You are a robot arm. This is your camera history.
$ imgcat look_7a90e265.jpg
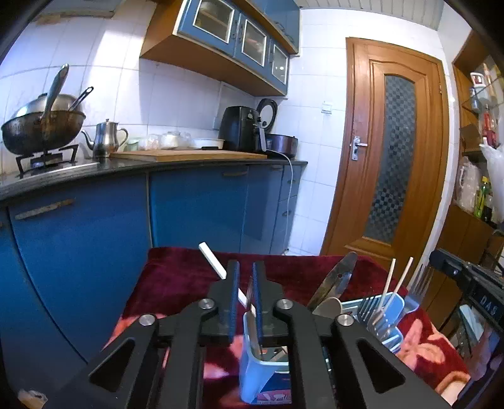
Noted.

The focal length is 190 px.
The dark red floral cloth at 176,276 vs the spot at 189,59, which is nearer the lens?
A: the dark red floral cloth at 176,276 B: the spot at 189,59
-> A
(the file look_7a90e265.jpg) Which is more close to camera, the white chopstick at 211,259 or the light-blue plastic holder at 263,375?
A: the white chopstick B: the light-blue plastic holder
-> B
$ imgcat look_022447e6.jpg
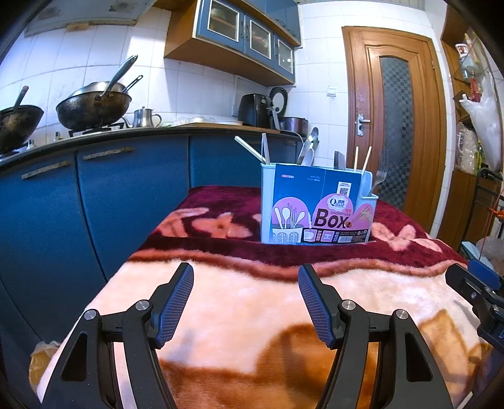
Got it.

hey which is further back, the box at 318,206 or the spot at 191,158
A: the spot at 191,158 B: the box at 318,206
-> A
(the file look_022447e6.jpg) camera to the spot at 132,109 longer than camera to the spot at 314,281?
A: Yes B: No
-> A
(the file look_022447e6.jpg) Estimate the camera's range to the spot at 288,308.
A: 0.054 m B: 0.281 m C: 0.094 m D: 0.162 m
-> D
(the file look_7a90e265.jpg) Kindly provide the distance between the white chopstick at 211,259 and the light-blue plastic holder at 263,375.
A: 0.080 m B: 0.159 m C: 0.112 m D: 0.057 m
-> C
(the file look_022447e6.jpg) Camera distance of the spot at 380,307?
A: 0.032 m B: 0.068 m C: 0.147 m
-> C
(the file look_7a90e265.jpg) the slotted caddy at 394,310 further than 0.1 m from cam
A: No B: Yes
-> B
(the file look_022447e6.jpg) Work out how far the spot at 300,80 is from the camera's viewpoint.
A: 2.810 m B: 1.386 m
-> B
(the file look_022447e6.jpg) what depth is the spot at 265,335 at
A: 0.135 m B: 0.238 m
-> A
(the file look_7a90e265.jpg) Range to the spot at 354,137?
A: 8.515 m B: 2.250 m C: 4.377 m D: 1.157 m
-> D
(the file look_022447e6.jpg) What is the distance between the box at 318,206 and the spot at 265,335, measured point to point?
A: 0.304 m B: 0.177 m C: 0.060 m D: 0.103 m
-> B
